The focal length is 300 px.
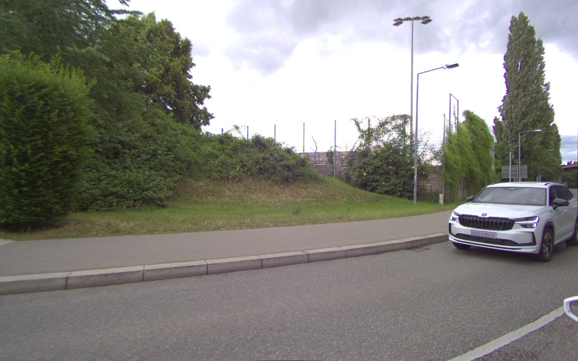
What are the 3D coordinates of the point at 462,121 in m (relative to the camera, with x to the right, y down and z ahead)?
(16.51, -5.67, 28.59)

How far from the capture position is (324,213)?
11.8 metres

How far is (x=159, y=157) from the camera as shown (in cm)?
1501

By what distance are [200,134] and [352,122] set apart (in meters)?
11.1

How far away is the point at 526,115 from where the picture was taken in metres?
48.5

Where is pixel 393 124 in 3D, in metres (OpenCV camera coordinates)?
(7.40, -4.02, 21.41)

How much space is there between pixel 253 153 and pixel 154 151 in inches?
231

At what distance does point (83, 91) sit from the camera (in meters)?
8.04

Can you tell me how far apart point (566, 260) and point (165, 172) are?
1517cm

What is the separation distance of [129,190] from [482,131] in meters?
31.7

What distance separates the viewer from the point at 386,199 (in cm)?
1887

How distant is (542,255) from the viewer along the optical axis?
629 centimetres

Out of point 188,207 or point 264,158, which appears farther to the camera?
point 264,158

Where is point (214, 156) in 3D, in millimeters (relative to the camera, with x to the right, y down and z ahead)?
(-4778, -1550, 18497)

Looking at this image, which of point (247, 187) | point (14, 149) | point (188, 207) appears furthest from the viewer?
point (247, 187)

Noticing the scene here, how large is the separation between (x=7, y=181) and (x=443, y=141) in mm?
21964

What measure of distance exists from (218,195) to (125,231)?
8798mm

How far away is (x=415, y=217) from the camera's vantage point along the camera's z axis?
11325 millimetres

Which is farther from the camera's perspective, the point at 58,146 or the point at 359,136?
the point at 359,136

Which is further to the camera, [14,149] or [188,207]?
[188,207]

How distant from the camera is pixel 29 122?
6.91 m

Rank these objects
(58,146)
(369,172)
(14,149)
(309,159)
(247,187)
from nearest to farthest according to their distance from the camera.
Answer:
(14,149), (58,146), (247,187), (369,172), (309,159)

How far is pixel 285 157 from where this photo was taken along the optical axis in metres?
19.2
